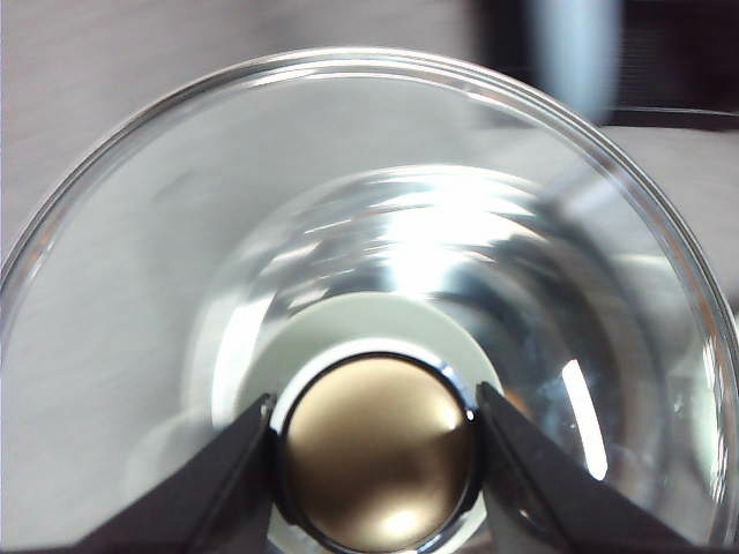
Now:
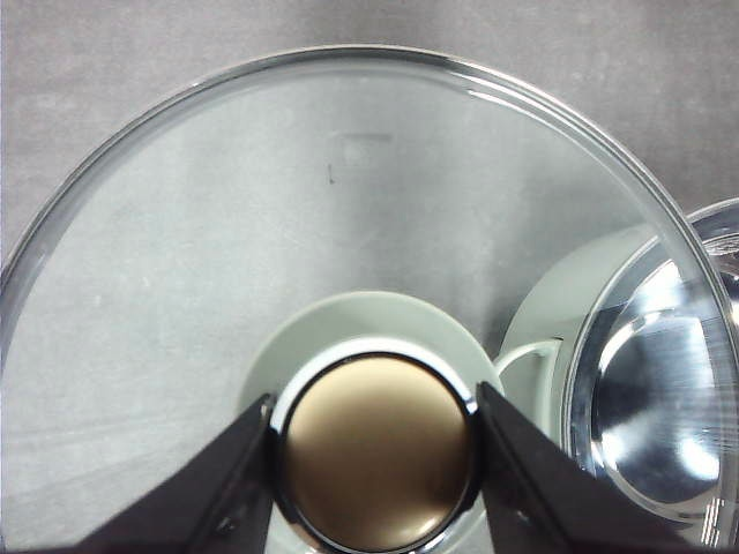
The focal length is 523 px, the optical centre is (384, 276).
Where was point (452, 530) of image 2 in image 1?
moved
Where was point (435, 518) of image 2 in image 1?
moved
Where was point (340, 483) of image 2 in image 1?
moved
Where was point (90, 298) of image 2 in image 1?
out of view
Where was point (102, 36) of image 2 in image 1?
out of view
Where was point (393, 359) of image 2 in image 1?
moved
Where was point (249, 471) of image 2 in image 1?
on the gripper
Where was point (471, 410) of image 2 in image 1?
on the gripper
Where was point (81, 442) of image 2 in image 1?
out of view
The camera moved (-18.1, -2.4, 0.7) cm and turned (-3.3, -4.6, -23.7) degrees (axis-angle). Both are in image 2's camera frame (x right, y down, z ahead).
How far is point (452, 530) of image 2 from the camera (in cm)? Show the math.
In image 1: it moved, so can't triangulate
Depth: about 11.2 cm
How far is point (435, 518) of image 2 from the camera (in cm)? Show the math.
In image 1: it moved, so can't triangulate
Depth: about 10.8 cm
